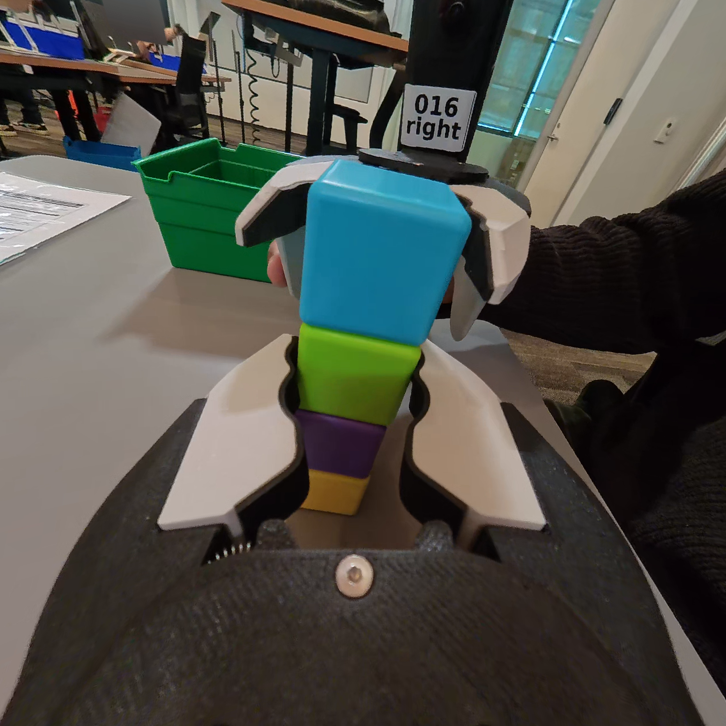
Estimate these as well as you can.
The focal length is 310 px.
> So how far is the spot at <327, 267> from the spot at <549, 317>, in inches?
11.4 in
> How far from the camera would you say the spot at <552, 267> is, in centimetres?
28.1 cm
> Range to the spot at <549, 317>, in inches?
12.0 in
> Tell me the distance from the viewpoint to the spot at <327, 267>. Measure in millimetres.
87 mm
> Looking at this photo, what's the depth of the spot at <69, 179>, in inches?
19.3 in
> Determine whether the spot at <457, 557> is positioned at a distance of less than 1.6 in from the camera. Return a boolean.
false
